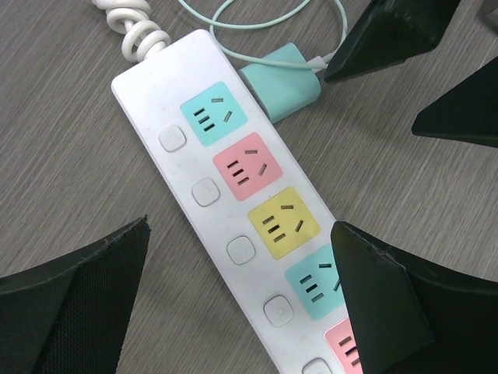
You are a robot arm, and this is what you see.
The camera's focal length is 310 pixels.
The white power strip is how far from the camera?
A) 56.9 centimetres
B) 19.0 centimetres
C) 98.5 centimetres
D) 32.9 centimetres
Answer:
B
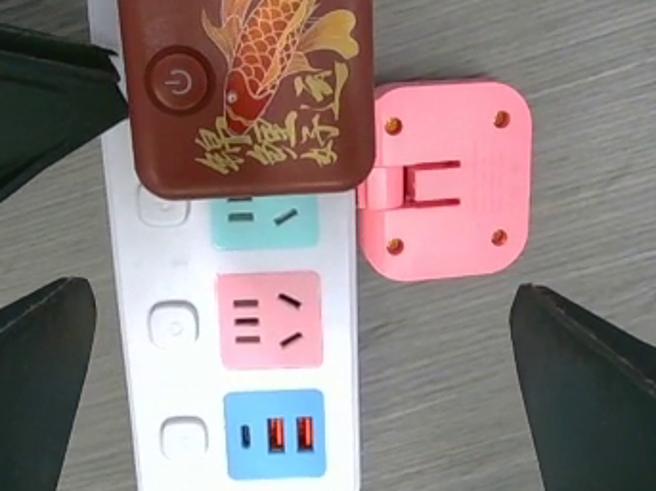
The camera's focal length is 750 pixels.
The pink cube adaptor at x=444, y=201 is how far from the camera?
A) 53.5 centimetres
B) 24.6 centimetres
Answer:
B
